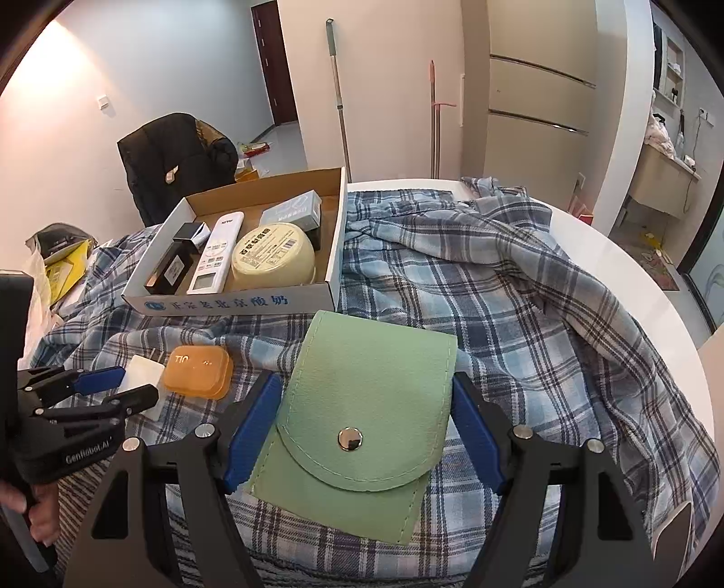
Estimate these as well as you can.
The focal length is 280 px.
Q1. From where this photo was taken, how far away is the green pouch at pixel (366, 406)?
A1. It's about 11 cm away.

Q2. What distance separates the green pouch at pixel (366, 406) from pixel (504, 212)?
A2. 27 cm

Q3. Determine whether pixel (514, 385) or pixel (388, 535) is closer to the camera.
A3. Pixel (388, 535) is closer to the camera.

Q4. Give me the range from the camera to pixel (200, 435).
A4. That's 7 cm.

